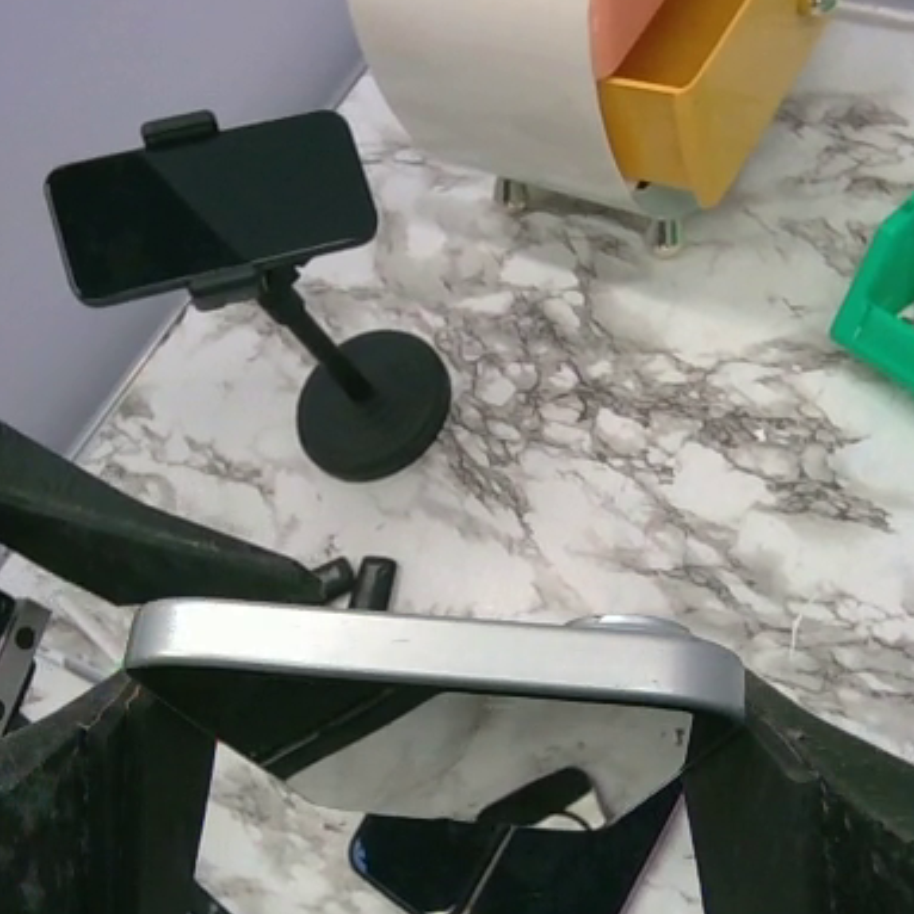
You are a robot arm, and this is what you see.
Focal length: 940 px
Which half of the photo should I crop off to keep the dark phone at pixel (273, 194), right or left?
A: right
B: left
A: right
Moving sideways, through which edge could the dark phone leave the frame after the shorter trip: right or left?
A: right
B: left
B: left
